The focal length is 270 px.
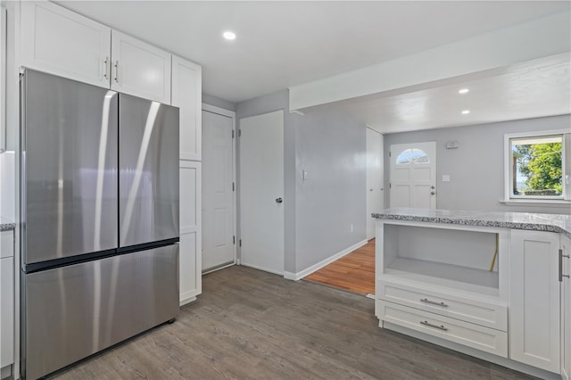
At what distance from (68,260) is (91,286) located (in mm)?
237

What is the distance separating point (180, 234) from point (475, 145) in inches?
227

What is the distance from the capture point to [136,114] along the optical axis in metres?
2.04

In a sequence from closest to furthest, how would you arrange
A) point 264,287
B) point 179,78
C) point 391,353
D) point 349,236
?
point 391,353 < point 179,78 < point 264,287 < point 349,236

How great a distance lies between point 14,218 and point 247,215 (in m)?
2.42

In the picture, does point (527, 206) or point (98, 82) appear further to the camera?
point (527, 206)

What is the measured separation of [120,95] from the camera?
195cm

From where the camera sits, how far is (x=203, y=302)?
2.70 metres

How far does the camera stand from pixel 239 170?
3910 millimetres

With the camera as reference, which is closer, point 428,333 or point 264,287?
point 428,333

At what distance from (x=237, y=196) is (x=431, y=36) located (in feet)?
9.54

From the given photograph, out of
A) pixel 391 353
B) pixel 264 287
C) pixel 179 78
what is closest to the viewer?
pixel 391 353

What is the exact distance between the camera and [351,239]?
186 inches

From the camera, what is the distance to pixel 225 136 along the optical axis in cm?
381

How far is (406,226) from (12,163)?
3157 mm

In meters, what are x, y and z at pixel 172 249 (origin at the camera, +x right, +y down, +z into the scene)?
(-0.96, 0.50, 2.27)

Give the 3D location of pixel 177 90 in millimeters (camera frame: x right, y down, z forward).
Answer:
(-1011, -928, 2498)

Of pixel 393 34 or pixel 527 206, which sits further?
pixel 527 206

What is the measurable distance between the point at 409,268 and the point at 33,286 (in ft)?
8.64

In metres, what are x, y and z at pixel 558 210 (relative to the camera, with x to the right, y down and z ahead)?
(4.76, 0.35, 4.67)

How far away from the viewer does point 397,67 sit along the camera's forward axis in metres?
2.55

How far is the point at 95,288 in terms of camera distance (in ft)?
5.97

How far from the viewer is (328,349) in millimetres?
1951
